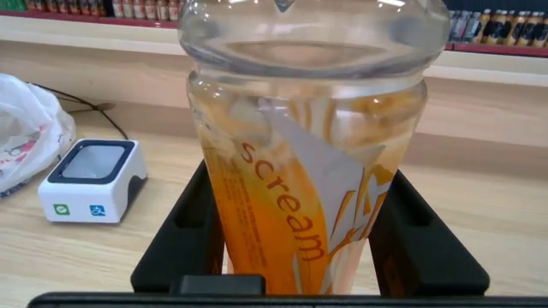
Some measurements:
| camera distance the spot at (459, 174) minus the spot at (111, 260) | 6.2 inches. |
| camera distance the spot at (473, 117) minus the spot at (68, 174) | 7.8 inches. |
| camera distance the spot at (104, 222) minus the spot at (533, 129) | -7.1 inches. |
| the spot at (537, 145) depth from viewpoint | 22.2 inches. |
